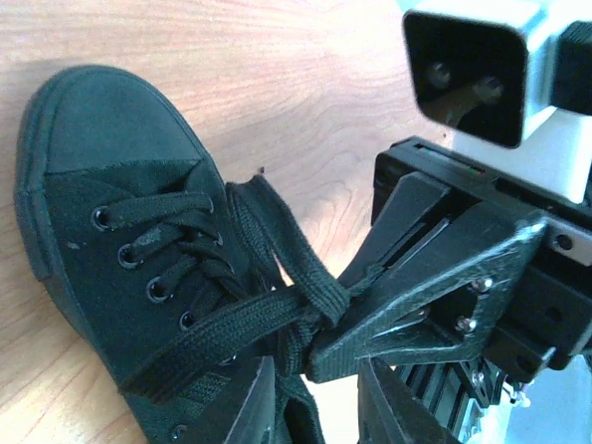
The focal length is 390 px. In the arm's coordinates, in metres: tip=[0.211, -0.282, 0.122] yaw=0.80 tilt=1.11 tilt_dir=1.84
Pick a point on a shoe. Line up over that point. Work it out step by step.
Shoe: pixel (157, 256)
Spot straight below the gripper: (195, 393)
Error right in the image ≈ -0.018 m
Error up in the image ≈ 0.048 m
Image right, in the arm's axes = (cos(yaw), sin(yaw)) = (cos(0.80), sin(0.80)) = (0.697, 0.717)
Image up, in the arm's axes = (-sin(yaw), cos(yaw)) = (-0.717, 0.697)
Move = error right * image right + error up * image up = -0.018 * (0.697, 0.717) + 0.048 * (-0.717, 0.697) = (-0.047, 0.021) m
Goal = tip + move = (0.211, -0.282) + (-0.047, 0.021) = (0.164, -0.261) m
Length of the move = sqrt((-0.047)^2 + 0.021^2) = 0.051 m
Lined up before the move (within 0.02 m)? 0.051 >= 0.02, so no
